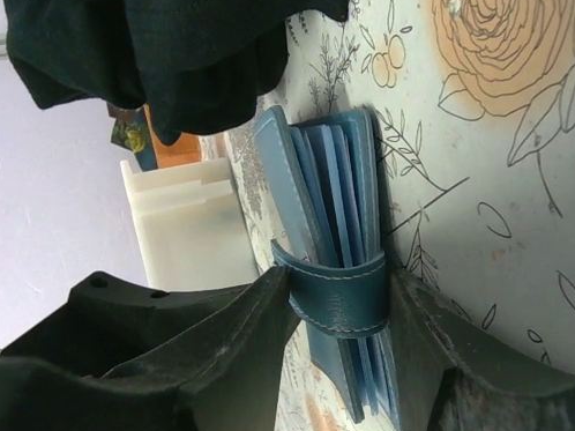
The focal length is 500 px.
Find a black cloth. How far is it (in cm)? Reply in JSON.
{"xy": [148, 14], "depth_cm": 15.5}
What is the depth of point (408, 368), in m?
0.108
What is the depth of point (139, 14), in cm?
15.9
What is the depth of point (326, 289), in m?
0.145
